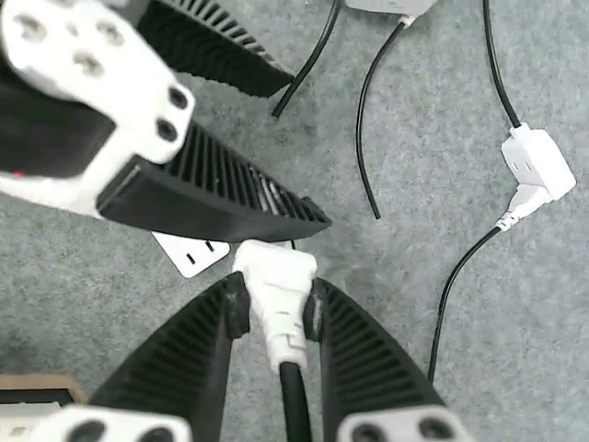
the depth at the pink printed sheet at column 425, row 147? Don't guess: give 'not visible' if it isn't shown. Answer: not visible
Give a pixel on a white two-prong plug, and its distance along the optical axis in centimetres. Don't guess: give 'not visible' if it isn't shown. Answer: column 273, row 277, 12.0 cm
what is distance between pixel column 238, row 348 and pixel column 173, row 67 Answer: 17.8 cm.
Please determine how far apart pixel column 384, row 397 and pixel column 119, row 317 are. Answer: 19.3 cm.
